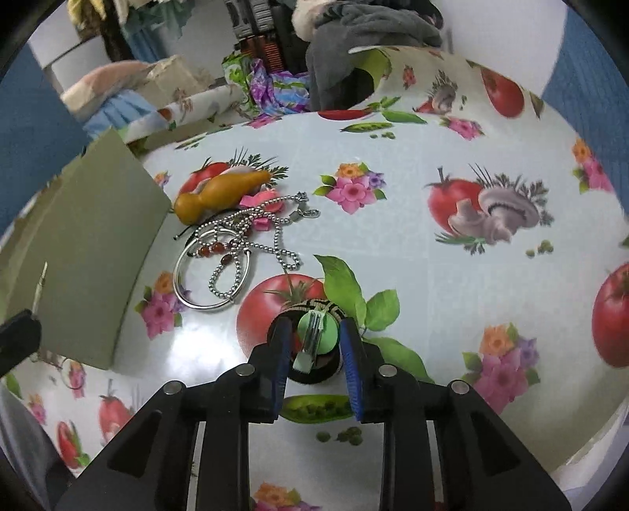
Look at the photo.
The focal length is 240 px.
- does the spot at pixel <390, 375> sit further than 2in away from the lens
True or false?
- True
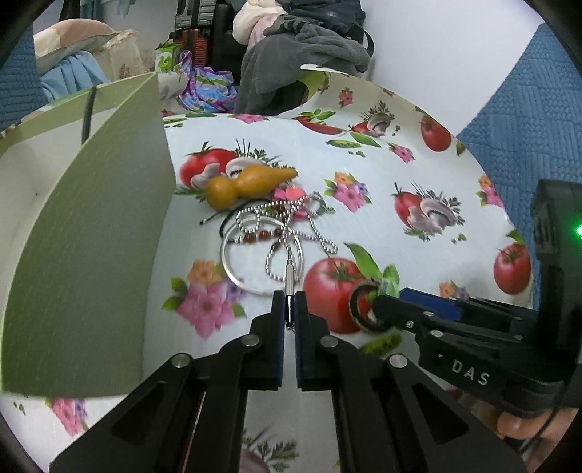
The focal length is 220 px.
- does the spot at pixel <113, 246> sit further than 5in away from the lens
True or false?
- False
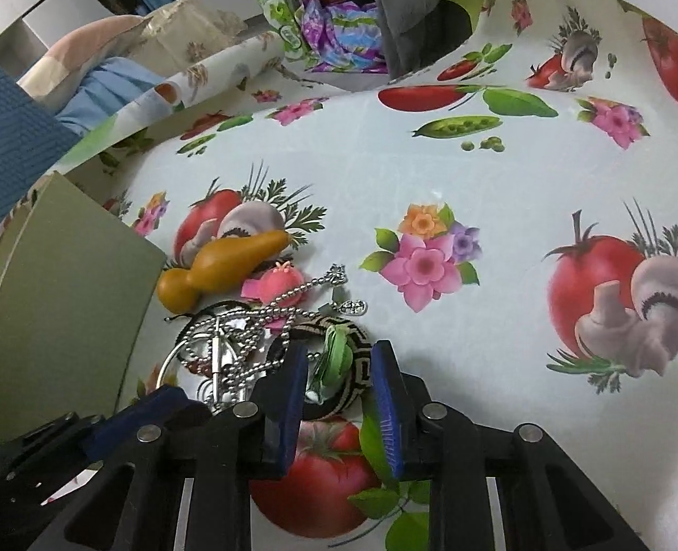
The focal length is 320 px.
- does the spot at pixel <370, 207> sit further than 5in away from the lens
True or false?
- True
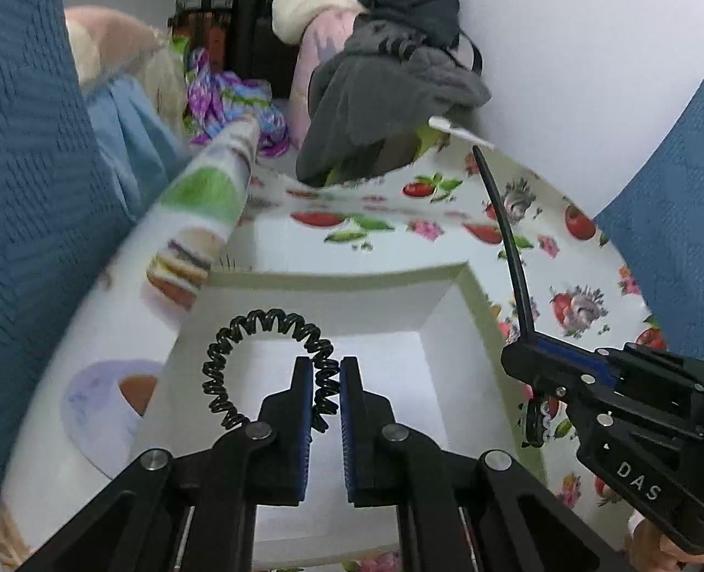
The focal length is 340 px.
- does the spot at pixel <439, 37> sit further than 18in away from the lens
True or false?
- True
